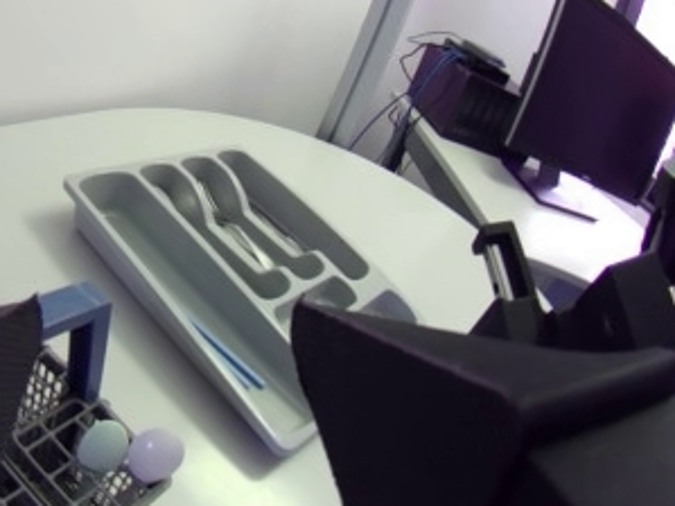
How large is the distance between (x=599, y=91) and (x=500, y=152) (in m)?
0.365

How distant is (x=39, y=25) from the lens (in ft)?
1.772

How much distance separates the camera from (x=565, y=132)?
125.5cm

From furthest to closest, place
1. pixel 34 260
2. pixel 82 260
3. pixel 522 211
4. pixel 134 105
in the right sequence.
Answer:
pixel 522 211
pixel 134 105
pixel 82 260
pixel 34 260

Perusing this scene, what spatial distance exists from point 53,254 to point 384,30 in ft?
2.358

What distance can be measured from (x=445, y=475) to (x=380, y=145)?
163.8 centimetres

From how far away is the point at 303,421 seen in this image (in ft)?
1.509

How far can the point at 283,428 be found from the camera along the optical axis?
446mm

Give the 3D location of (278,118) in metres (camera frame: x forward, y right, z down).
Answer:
(1.228, -0.139, -0.329)

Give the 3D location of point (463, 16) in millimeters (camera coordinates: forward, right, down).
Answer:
(1681, 506, -803)

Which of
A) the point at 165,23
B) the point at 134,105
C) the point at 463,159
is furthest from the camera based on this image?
the point at 463,159

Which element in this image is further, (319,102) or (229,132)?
(319,102)

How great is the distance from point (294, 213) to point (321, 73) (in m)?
0.725

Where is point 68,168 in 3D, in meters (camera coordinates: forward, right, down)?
(0.575, -0.336, -0.104)

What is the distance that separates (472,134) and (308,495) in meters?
1.187

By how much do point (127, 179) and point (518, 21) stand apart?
198.6 cm

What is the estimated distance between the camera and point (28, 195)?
0.505m

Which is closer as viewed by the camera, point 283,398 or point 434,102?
point 283,398

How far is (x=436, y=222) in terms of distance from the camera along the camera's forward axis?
0.929 metres

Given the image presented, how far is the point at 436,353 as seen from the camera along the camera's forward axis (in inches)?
2.70

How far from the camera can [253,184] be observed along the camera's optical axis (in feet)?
2.273

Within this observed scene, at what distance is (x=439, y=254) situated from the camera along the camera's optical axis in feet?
2.764

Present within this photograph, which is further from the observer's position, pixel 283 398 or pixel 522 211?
pixel 522 211
